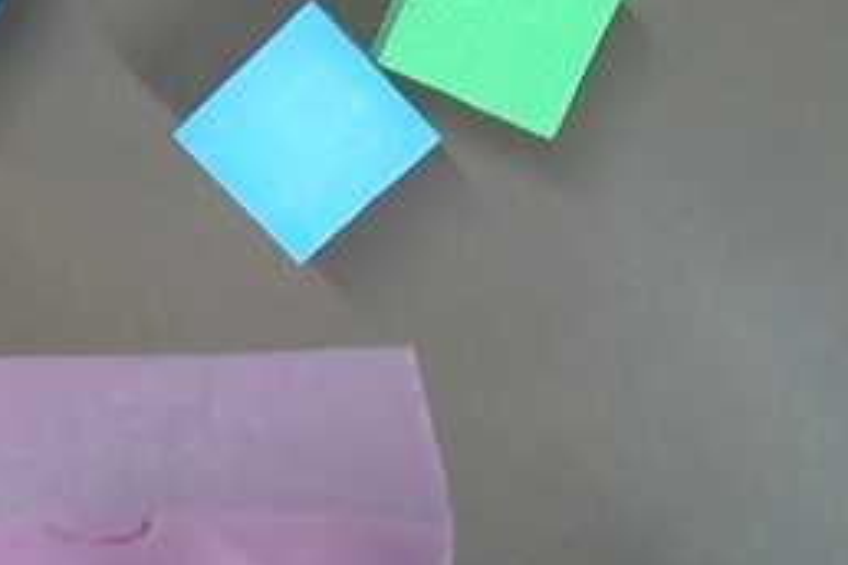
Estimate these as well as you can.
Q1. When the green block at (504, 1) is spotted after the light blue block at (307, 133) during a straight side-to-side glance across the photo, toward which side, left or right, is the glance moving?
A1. right

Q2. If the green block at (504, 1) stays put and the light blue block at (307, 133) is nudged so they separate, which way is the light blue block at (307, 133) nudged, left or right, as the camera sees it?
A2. left

